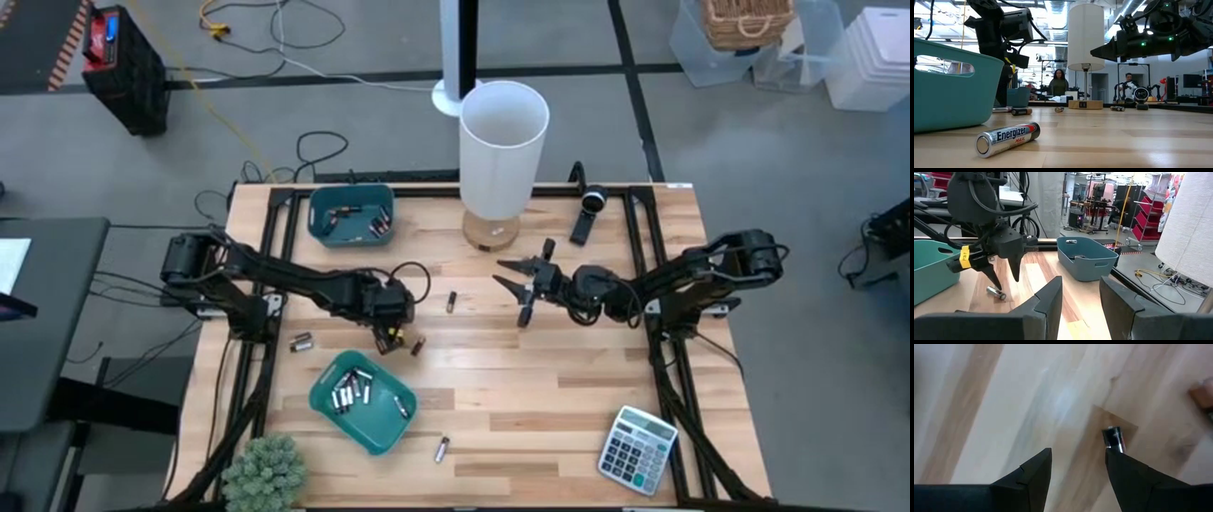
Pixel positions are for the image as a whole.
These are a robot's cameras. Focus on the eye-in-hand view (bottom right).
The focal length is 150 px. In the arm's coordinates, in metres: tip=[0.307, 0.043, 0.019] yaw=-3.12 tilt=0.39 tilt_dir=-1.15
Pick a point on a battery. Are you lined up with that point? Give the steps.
Battery: pixel (1114, 437)
Where the gripper would land: (1080, 452)
Gap right in the picture ≈ 0.026 m
Gap up in the picture ≈ 0.012 m
Picture right, in the arm's axes = (cos(yaw), sin(yaw)) = (cos(-3.12), sin(-3.12)) = (-1.000, -0.022)
Picture up, in the arm's axes = (-sin(yaw), cos(yaw)) = (0.022, -1.000)
Move = gap right × picture right + gap up × picture up = 0.026 × (-1.000, -0.022) + 0.012 × (0.022, -1.000) = (-0.026, -0.013) m
Goal = tip + move = (0.307, 0.043) + (-0.026, -0.013) = (0.281, 0.030) m
Length of the move = √((-0.026)² + (-0.013)²) = 0.029 m
Lined up (within 0.02 m)? 0.029 ≥ 0.02, so no
